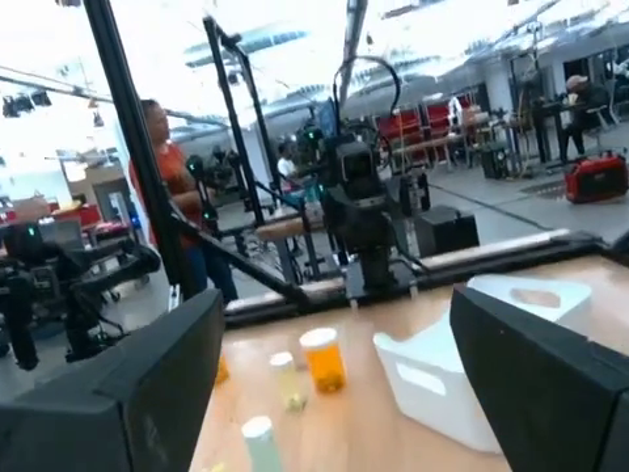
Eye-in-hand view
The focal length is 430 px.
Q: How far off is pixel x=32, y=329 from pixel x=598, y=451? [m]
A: approx. 0.89 m
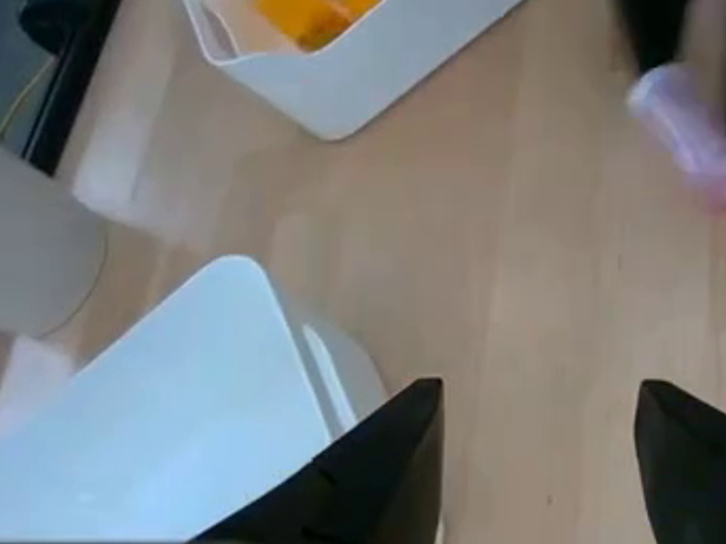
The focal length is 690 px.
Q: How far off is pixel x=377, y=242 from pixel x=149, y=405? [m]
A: approx. 0.13 m
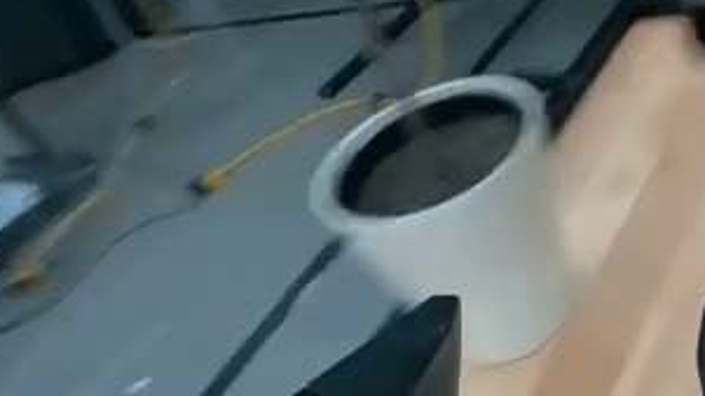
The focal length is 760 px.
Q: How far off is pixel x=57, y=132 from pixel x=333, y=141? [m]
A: approx. 1.91 m
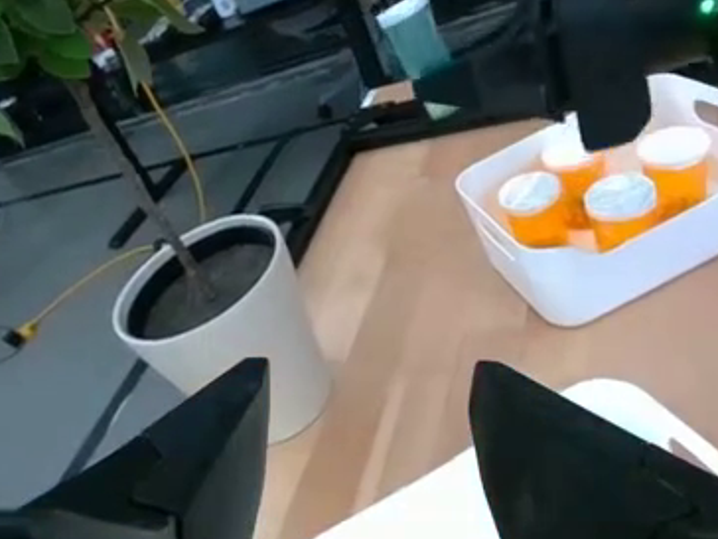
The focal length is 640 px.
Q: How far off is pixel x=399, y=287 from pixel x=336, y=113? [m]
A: approx. 2.67 m
